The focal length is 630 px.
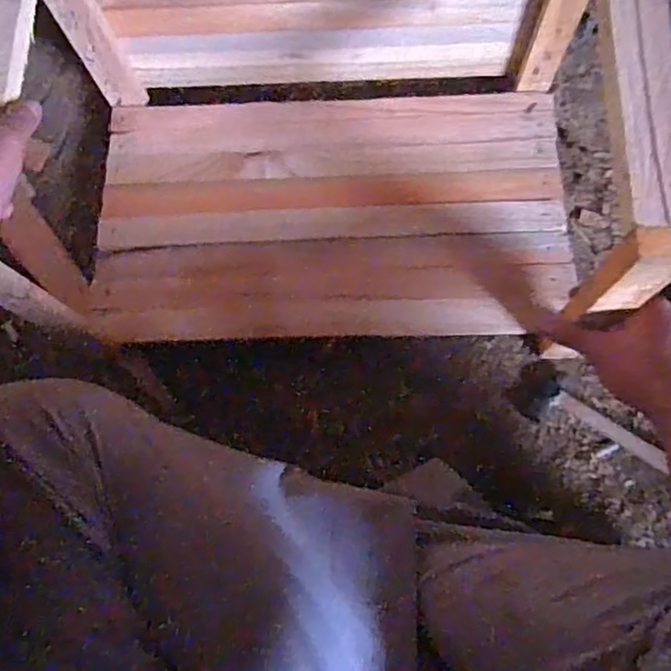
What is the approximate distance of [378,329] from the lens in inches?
27.11

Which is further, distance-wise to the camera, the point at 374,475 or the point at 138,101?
the point at 138,101

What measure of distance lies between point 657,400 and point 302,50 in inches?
18.92

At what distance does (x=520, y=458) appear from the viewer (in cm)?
64.9

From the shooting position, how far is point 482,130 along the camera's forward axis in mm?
710

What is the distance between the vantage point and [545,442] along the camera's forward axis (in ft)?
2.144

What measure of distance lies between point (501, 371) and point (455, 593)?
0.256m

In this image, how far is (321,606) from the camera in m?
0.473

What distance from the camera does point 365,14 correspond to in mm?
625

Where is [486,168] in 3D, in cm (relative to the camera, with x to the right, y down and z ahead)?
(16.8, -18.8, 70.6)

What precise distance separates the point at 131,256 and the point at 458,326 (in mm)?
363

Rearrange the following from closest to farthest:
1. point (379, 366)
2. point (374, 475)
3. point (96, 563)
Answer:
point (96, 563), point (374, 475), point (379, 366)

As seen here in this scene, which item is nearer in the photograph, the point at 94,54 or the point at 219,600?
the point at 219,600

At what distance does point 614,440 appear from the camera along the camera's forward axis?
657mm

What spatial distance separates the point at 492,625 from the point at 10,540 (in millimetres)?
329

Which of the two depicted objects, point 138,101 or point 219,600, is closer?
point 219,600

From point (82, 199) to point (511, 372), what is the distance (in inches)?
21.92

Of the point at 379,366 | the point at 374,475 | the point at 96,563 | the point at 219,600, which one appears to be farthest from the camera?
the point at 379,366

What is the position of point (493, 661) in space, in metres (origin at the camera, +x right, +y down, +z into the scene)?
(0.108, 0.224, 0.451)

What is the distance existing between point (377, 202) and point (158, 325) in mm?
277

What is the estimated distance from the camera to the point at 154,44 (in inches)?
26.86

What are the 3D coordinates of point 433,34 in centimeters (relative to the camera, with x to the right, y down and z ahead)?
(10.3, -32.2, 66.4)

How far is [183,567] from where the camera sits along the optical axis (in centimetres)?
44.2
